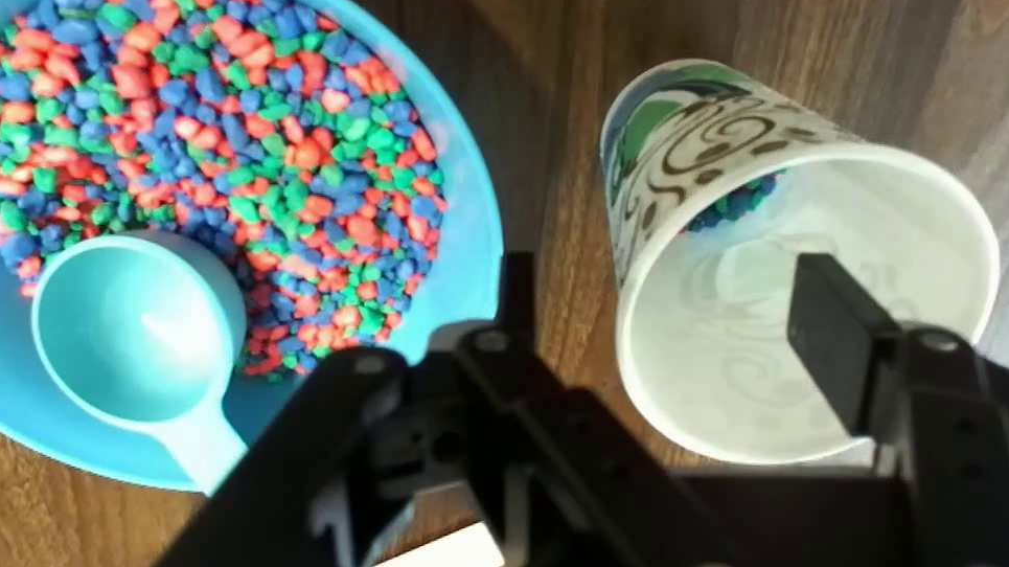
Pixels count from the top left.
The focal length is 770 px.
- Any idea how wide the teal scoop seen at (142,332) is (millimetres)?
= 63
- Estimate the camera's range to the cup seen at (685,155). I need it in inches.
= 7.3
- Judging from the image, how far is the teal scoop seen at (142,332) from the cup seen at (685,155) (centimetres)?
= 18.2
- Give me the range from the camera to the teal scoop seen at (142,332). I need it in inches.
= 9.8
